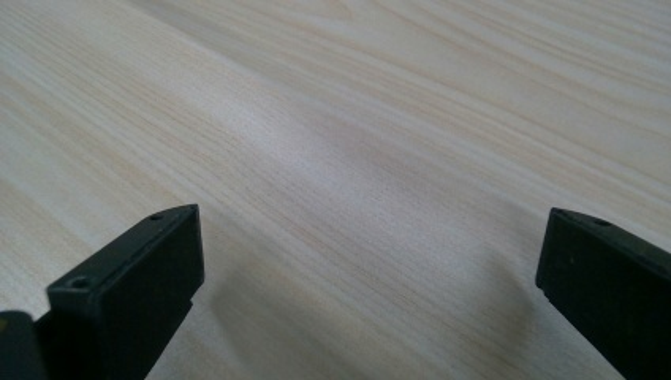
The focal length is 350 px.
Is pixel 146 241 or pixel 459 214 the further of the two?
pixel 459 214

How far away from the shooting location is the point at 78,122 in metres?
0.126

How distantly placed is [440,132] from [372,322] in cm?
6.9

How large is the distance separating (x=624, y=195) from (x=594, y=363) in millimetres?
56

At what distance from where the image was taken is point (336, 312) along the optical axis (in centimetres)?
9.8

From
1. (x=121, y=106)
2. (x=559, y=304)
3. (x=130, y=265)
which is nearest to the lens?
(x=130, y=265)

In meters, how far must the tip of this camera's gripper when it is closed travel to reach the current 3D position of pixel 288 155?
0.032

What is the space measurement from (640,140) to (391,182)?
0.302 feet

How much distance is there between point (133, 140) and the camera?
122 millimetres

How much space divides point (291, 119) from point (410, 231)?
5.8 cm

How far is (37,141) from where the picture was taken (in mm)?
122

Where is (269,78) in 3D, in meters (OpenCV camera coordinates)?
(-0.025, -0.043, 0.134)

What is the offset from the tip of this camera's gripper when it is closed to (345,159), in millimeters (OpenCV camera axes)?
(-5, -17, 6)

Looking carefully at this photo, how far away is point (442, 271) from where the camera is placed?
0.103 meters

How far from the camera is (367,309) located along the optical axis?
0.098 m

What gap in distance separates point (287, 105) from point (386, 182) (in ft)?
0.157

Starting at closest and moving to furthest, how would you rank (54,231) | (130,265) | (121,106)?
1. (130,265)
2. (54,231)
3. (121,106)

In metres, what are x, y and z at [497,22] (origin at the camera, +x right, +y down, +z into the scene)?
(0.070, -0.072, 0.147)

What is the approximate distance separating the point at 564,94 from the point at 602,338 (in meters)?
0.098

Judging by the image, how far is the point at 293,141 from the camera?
12.2 centimetres

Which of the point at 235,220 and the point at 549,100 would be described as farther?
the point at 549,100

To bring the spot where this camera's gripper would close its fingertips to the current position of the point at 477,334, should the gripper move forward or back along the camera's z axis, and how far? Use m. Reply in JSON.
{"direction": "back", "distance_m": 0.017}

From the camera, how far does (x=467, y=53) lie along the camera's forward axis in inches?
5.51

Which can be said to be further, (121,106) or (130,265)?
(121,106)

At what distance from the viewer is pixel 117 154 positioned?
0.120 metres

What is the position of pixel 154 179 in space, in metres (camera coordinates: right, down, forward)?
(-0.061, -0.003, 0.116)

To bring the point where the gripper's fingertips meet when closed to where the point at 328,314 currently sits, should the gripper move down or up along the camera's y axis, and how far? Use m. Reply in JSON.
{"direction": "down", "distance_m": 0.029}
